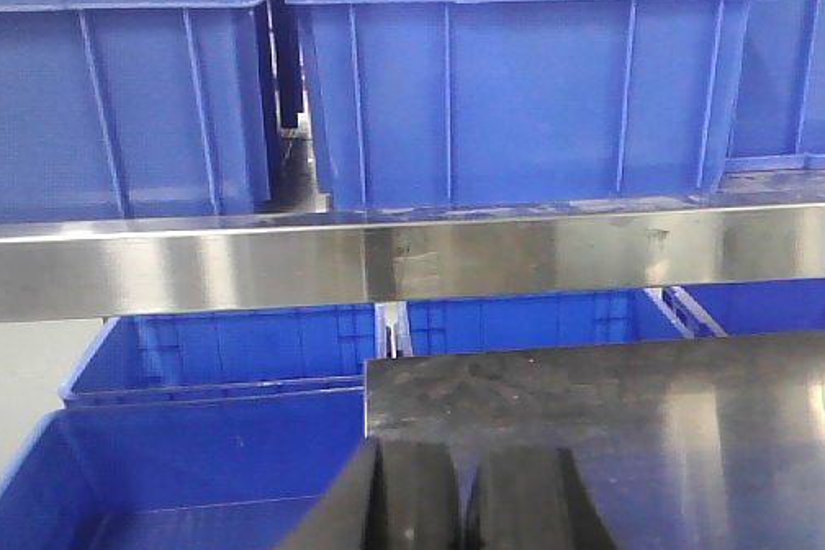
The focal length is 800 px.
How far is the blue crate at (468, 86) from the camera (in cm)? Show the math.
Real size ~ 32.9 cm
Opposite edges: (308, 91), (736, 78)
Apparent size = sqrt((736 - 308)**2 + (91 - 78)**2) = 428 px
Depth = focal length * real size / apparent size = 800 * 32.9 / 428 = 61.5 cm
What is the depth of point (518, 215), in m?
0.571
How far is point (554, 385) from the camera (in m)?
0.552
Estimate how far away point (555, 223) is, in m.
0.565
